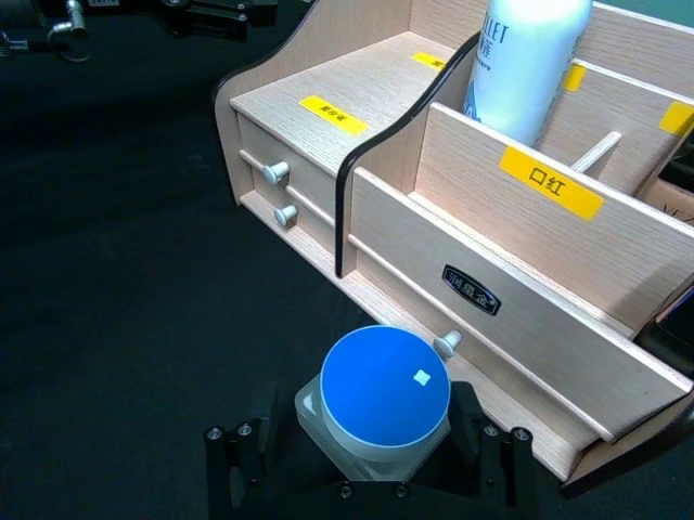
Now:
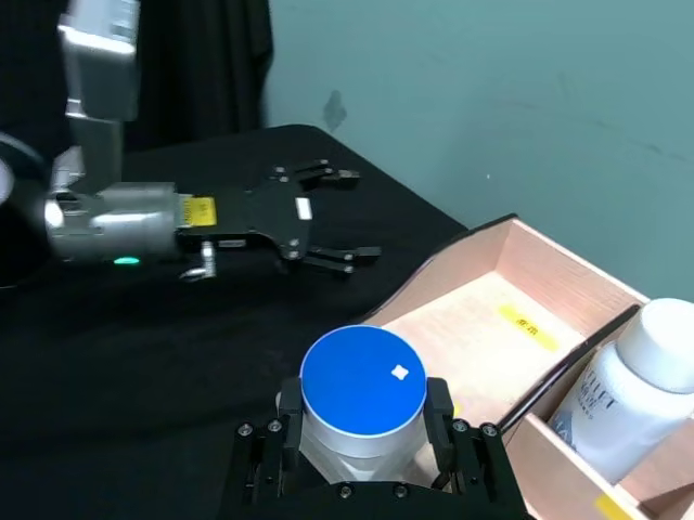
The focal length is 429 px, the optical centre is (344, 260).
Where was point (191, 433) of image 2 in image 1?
[108, 228]
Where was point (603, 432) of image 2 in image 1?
[502, 79]
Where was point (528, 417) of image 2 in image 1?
[434, 105]
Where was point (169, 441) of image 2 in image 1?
[85, 237]
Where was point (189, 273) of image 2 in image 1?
[56, 29]
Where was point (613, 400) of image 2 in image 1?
[505, 28]
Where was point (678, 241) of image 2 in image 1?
out of view
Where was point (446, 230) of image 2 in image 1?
hidden
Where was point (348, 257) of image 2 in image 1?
[241, 6]
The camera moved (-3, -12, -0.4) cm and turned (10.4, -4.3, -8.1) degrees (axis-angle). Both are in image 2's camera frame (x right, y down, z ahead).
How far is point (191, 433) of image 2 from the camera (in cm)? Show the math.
Same point in image 1: (108, 228)
Lens distortion: small
Without the rotation = (108, 228) rotated by (-10.4, 4.3, 8.1) degrees = (150, 276)
Disparity in y = 276 − 433 = -157 px
Pixels from centre = 276 − 260 = 16 px
Depth = (focal length × move down − pixels from centre × move ahead) / disparity = (429 × (-12) − 16 × (-0.4)) / (-157) = (-5148 − (-6.4)) / (-157) = -5141.6 / (-157) = 32.7 cm
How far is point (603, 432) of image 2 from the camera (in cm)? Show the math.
Same point in image 1: (502, 79)
Lens distortion: small
Without the rotation = (502, 79) rotated by (-10.4, 4.3, 8.1) degrees = (548, 186)
Disparity in y = 186 − 432 = -246 px
Pixels from centre = 186 − 260 = -74 px
Depth = (focal length × move down − pixels from centre × move ahead) / disparity = (429 × (-12) − (-74) × (-0.4)) / (-246) = (-5148 − 29.6) / (-246) = -5177.6 / (-246) = 21.0 cm
